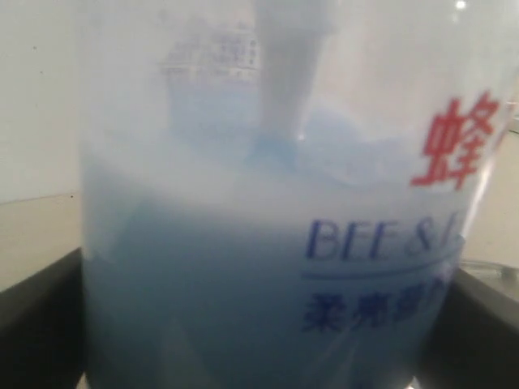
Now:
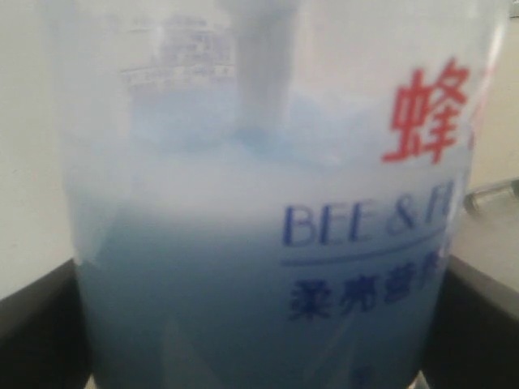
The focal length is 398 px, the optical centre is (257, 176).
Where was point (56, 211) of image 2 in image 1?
[64, 139]
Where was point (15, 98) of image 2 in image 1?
[75, 17]
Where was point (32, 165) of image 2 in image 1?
[62, 87]
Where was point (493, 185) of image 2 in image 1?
[478, 263]
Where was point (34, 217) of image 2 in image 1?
[41, 137]
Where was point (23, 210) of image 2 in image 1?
[34, 126]
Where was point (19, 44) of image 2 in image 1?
out of view
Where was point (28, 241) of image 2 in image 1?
[25, 158]
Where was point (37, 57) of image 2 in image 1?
out of view
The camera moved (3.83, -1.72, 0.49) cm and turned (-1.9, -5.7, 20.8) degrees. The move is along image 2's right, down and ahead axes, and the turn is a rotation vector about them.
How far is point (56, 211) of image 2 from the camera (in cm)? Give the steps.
Same point in image 1: (64, 139)
Lens distortion: small
With the camera's turn undone = (64, 139) rotated by (1.9, 5.7, -20.8) degrees = (107, 189)
Parallax in x = 107 - 56 = 51 px
Pixels from centre = 107 - 257 = -150 px
Depth = (focal length * move right - pixels from centre * move ahead) / parallax = (398 * 3.83 - (-150) * 0.49) / 51 = (1524.34 - (-73.5)) / 51 = 1597.84 / 51 = 31.3 cm
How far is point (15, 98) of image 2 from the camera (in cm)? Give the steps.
Same point in image 1: (75, 17)
Lens distortion: small
With the camera's turn undone = (75, 17) rotated by (1.9, 5.7, -20.8) degrees = (74, 75)
Parallax in x = 74 - 15 = 59 px
Pixels from centre = 74 - 257 = -183 px
Depth = (focal length * move right - pixels from centre * move ahead) / parallax = (398 * 3.83 - (-183) * 0.49) / 59 = (1524.34 - (-89.67)) / 59 = 1614.01 / 59 = 27.4 cm
